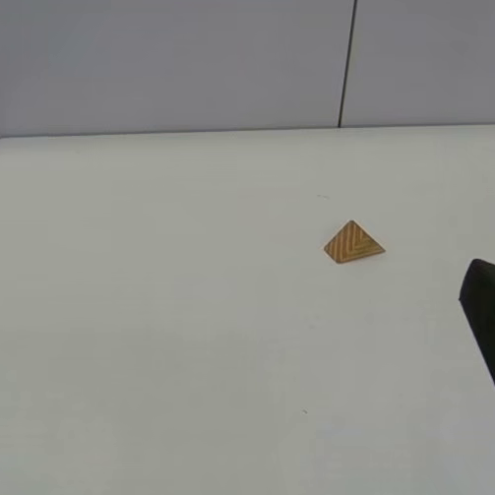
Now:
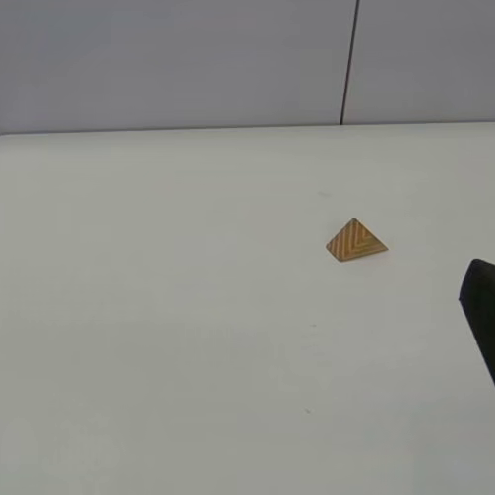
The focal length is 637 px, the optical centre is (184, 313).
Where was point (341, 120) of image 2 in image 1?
[340, 123]
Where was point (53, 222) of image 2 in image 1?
[53, 225]
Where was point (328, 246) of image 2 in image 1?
[325, 248]
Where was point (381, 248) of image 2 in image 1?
[378, 250]
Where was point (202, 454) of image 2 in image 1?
[201, 455]
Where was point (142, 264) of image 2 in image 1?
[141, 266]
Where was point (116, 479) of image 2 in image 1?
[116, 481]
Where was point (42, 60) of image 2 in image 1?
[42, 64]
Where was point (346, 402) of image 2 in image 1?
[345, 403]
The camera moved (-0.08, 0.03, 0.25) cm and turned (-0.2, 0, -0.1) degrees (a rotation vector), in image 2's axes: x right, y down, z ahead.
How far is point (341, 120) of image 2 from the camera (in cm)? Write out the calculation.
Match in image 1: (340, 123)
Lens distortion: small
Without the rotation = (340, 123) rotated by (0.2, 0, 0.1) degrees = (340, 121)
Disparity in x = 340 - 341 = -1 px, too small to triangulate
Depth ~ 72.5 cm
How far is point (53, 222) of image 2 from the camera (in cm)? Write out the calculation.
Match in image 1: (53, 225)
Lens distortion: small
Without the rotation = (53, 225) rotated by (0.2, 0, 0.1) degrees = (53, 223)
Disparity in y = 223 - 222 = 1 px, too small to triangulate
Depth ~ 58.7 cm
